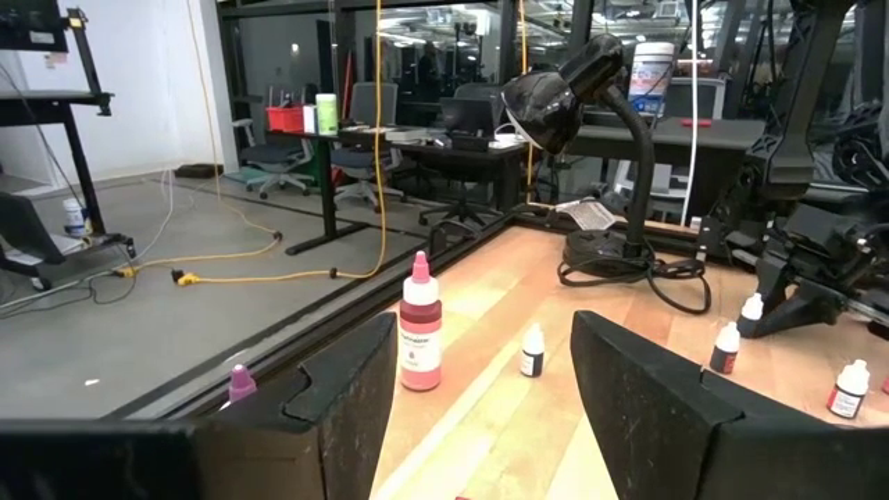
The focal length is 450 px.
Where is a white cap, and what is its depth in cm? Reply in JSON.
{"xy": [853, 381], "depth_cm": 35.4}
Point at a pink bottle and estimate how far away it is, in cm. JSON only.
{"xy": [421, 304], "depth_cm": 35.5}
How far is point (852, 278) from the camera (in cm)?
45.2
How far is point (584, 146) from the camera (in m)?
1.059
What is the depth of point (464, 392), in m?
0.383
